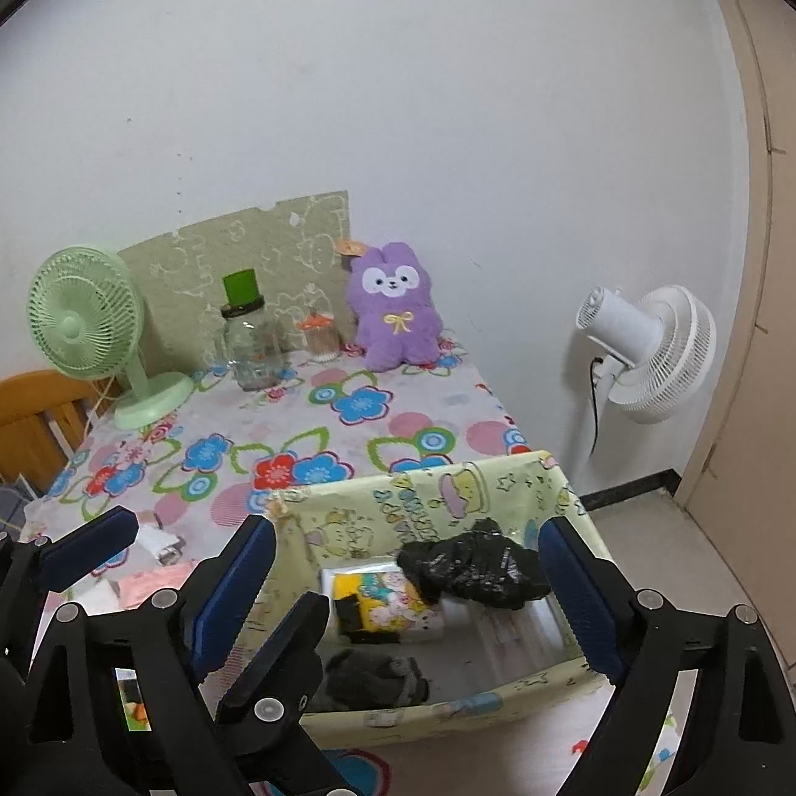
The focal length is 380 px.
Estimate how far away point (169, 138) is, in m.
0.423
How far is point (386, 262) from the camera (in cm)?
58.9
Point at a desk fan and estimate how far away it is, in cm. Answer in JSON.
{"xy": [108, 327], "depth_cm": 39.6}
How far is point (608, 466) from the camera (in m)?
1.050
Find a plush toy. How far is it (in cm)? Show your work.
Position in the image: (400, 327)
Opposite edges: (355, 312), (430, 299)
Span in pixels = sqrt((430 - 355)^2 + (312 - 299)^2) = 76 px
Actual span: about 12.2 cm
Depth = focal length * actual span / span in pixels = 380 * 12.2 / 76 = 61.0 cm
